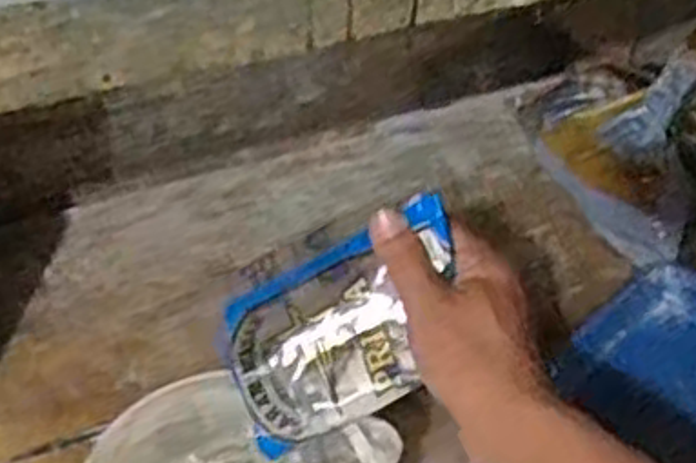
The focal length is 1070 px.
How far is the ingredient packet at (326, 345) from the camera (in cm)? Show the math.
Edge pixels: (232, 377), (455, 253)
Physical size ~ 13.5 cm
Apparent size = sqrt((455 - 232)**2 + (377 - 253)**2) = 255 px
Distance from the camera = focal length * physical size / apparent size = 1070 * 13.5 / 255 = 56.6 cm
